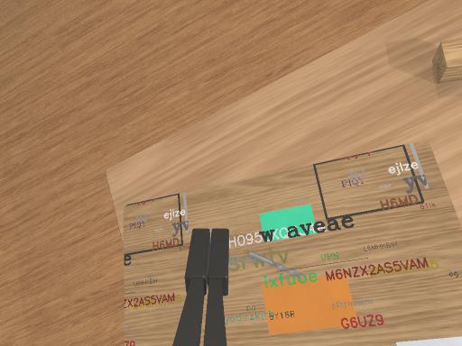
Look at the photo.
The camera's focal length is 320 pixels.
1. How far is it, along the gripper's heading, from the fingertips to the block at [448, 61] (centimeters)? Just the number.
28.1
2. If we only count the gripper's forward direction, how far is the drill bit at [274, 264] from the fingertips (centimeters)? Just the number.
16.5
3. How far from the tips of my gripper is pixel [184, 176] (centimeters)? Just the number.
33.1
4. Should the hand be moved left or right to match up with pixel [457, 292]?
right
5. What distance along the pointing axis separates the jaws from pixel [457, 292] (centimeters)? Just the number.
11.2
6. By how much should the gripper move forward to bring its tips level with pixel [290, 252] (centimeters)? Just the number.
17.6
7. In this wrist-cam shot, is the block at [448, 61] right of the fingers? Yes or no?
Yes
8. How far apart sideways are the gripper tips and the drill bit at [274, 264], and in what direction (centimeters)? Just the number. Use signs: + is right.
+6.1
